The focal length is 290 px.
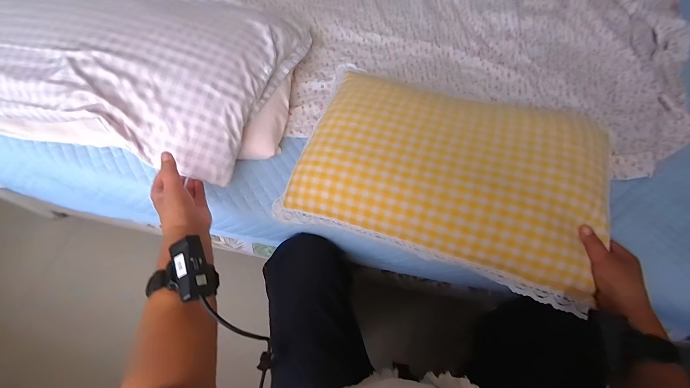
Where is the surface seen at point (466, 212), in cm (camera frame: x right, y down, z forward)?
(18.7, 2.8, 44.6)

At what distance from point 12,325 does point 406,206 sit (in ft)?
4.020

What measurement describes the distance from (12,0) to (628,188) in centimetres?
114.6

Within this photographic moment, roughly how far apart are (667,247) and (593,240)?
0.595 feet

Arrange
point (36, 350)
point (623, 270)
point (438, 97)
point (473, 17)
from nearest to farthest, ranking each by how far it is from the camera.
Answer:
1. point (623, 270)
2. point (438, 97)
3. point (473, 17)
4. point (36, 350)

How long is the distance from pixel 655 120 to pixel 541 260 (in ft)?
1.703

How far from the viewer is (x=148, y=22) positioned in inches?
19.19

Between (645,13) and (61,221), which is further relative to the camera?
(61,221)

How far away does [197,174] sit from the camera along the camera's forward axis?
46.8 cm

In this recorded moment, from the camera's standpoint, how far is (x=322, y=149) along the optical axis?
1.682 feet

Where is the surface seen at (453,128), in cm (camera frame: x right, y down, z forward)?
(19.7, -11.9, 52.8)

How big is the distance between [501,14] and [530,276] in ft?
2.276

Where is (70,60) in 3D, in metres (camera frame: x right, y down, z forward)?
(-0.407, -0.198, 0.430)

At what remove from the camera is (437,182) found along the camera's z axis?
1.533 feet

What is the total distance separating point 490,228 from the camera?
0.437 meters

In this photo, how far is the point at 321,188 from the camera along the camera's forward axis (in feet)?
1.579

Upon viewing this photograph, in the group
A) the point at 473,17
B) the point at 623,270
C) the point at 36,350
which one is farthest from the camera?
the point at 36,350

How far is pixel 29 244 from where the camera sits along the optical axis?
915 mm

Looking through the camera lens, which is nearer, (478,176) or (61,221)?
(478,176)

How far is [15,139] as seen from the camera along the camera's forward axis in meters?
0.561

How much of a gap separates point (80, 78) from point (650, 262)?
0.961m

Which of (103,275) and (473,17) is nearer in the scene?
(473,17)

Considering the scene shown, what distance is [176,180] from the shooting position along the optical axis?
0.415m
